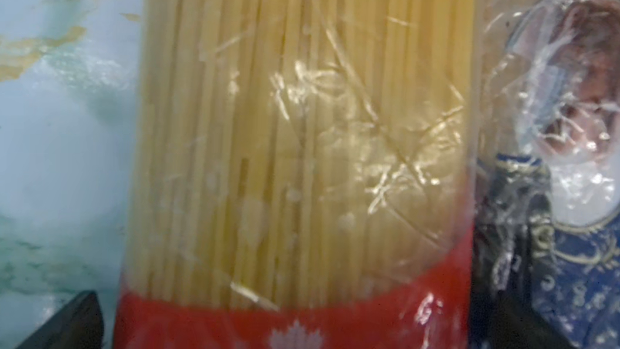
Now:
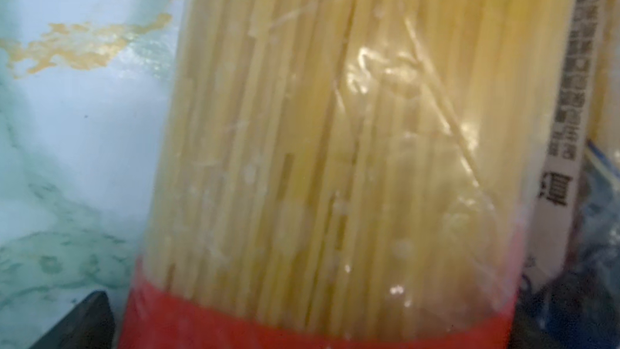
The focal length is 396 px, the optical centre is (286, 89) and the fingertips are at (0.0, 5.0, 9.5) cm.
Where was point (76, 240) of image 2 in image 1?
out of view
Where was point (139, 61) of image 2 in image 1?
[53, 73]
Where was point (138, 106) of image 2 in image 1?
[52, 115]
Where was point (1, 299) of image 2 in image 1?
out of view
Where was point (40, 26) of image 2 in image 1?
out of view
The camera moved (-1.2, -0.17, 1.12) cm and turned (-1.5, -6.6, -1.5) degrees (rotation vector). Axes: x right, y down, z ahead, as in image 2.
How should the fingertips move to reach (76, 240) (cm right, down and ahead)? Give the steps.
In image 1: out of view, so can't triangulate
Depth by eye: about 9.7 cm
Right of the camera: about -5.2 cm
Down from the camera: about 3.5 cm
From the fingertips = (right, down, depth) - fingertips = (-5.2, 3.5, 9.7) - (0.0, 5.0, 9.5) = (-5.2, -1.5, 0.2) cm
Is that point where the fingertips would close? no
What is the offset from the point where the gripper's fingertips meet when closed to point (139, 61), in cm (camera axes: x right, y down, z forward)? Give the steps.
In image 1: (53, 73)
Lens distortion: small
Without the rotation = (53, 73) rotated by (1.5, 6.6, 1.5) degrees = (111, 59)
Parallax in x = 111 - 139 = -28 px
Pixels from centre = 111 - 286 = -175 px
Depth = (focal length * move right - pixels from centre * move ahead) / parallax = (396 * (-1.2) - (-175) * 1.12) / (-28) = (-475.2 - (-196)) / (-28) = -279.2 / (-28) = 10.0 cm
Right of the camera = (x - centre x) * depth / focal length = (139 - 286) * 10.0 / 396 = -3.7 cm
Down from the camera = (y - centre y) * depth / focal length = (61 - 89) * 10.0 / 396 = -0.7 cm
From the fingertips = (right, down, depth) - fingertips = (-3.7, -0.7, 10.0) - (0.0, 5.0, 9.5) = (-3.7, -5.7, 0.5) cm
Is that point where the fingertips would close? no
